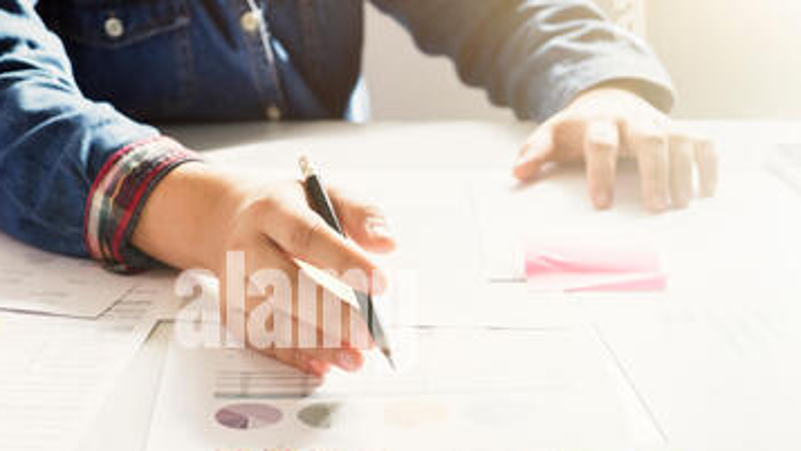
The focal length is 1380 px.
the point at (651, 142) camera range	95 centimetres.
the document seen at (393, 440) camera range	67 centimetres.
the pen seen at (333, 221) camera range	77 centimetres.
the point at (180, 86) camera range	112 centimetres.
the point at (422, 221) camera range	91 centimetres.
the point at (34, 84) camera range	90 centimetres.
